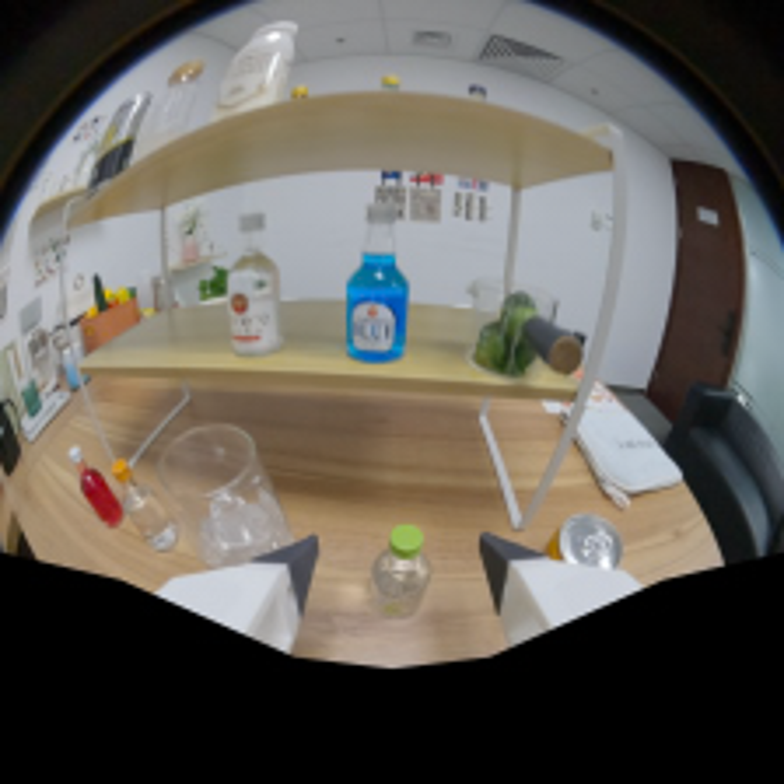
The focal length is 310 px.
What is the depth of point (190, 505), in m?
0.119
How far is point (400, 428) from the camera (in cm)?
40.6
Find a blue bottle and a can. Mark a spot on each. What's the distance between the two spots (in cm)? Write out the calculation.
Blue bottle: pixel (376, 302), depth ≈ 17.5 cm
Can: pixel (586, 540), depth ≈ 14.6 cm
Difference in the image plane ≈ 19.6 cm
Depth difference = 17.5 − 14.6 = 2.9 cm
Straight-line distance = √(difference in the image plane² + depth difference²) = √(19.6² + 2.9²) = 19.8 cm
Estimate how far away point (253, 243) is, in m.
0.170
